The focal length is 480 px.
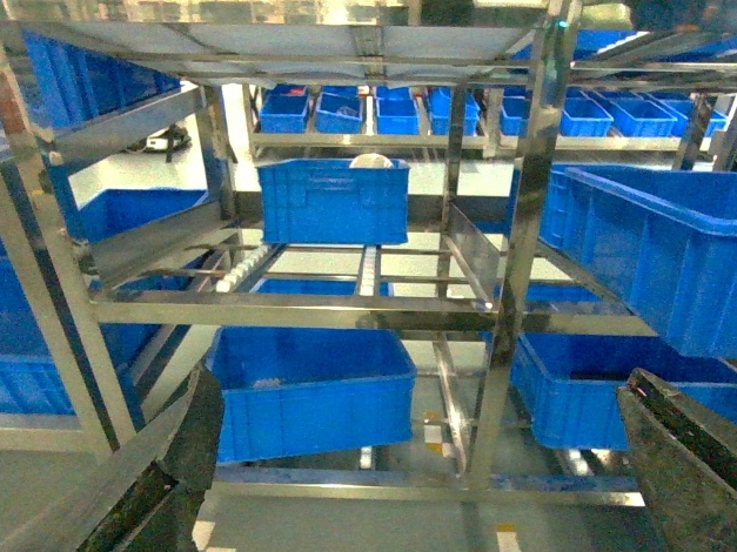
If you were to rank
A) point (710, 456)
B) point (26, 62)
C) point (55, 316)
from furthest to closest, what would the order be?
point (55, 316)
point (26, 62)
point (710, 456)

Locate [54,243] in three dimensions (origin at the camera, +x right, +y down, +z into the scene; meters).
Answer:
(-0.437, -0.045, 0.671)

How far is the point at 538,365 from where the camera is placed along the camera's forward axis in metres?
0.984

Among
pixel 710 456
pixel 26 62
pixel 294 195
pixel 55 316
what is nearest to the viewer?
pixel 710 456

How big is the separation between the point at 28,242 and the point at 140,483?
75.4cm

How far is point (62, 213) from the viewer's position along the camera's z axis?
655 millimetres

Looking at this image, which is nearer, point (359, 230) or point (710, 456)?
point (710, 456)

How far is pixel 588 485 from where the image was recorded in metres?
0.888

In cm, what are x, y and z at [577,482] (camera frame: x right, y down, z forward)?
(40.4, 40.0, 89.3)

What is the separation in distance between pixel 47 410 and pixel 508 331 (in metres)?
0.859

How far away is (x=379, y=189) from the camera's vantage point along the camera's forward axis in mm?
963

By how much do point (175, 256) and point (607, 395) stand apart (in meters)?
0.930

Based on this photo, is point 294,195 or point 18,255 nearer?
point 18,255

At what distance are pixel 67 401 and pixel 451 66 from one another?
36.75 inches

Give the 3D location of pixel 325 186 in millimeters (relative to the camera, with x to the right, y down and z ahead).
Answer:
(-87, -180, 955)

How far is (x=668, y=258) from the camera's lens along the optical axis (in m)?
0.577

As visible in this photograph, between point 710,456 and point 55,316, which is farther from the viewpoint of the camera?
point 55,316

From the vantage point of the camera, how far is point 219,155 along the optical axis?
4.193ft

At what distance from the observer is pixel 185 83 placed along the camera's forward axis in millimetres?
1191

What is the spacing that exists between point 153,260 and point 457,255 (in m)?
0.646

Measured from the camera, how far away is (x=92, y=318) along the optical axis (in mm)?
723

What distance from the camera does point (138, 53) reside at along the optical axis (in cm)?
76.1
